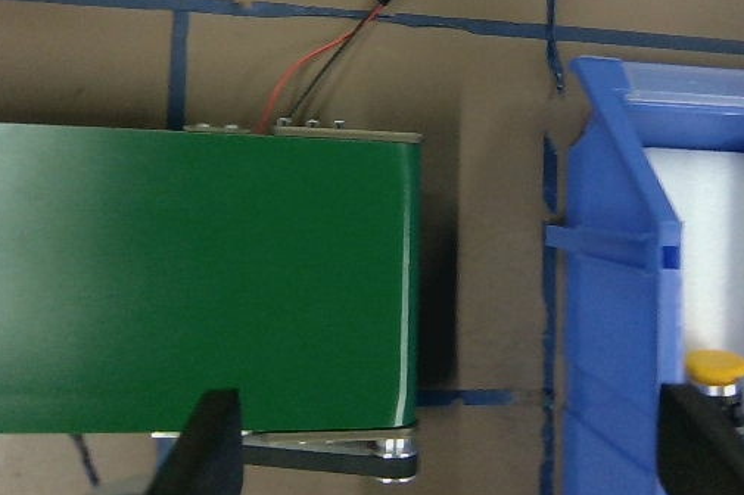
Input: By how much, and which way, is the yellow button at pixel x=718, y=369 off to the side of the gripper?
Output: Should be 17.9 cm to the right.
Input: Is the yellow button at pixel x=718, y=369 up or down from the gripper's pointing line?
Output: You'd move down.
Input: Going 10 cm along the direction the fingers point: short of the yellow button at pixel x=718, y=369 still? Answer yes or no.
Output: yes
